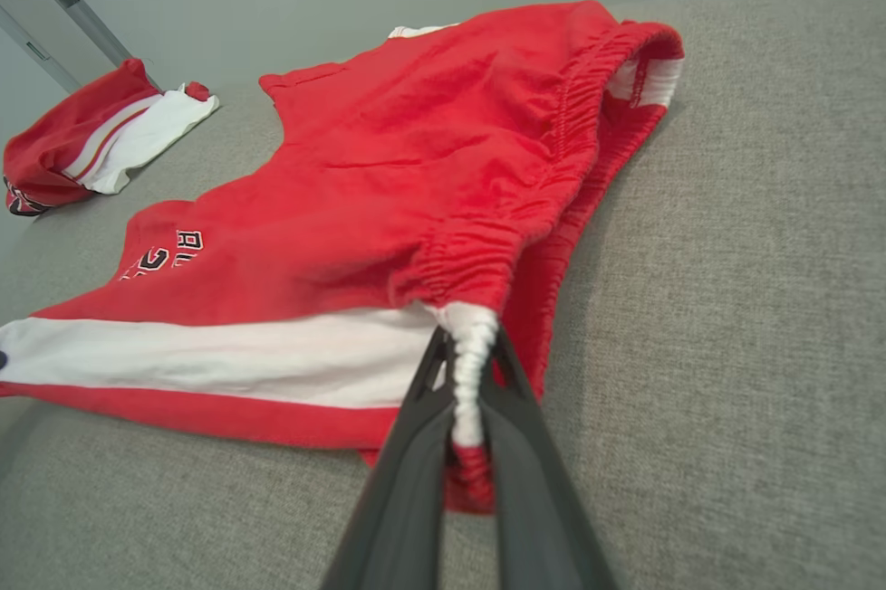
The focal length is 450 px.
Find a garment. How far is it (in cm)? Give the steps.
Position in the image: (116, 122)
Opposite edges: (8, 207), (161, 93)
Size in pixels = √((161 − 8)² + (207 − 93)²) = 191 px
True size ≈ 18.2 cm
Depth = focal length × true size ÷ size in pixels = 450 × 18.2 ÷ 191 = 42.9 cm
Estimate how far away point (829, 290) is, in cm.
12.3
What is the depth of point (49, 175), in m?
0.334
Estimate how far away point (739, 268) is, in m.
0.136
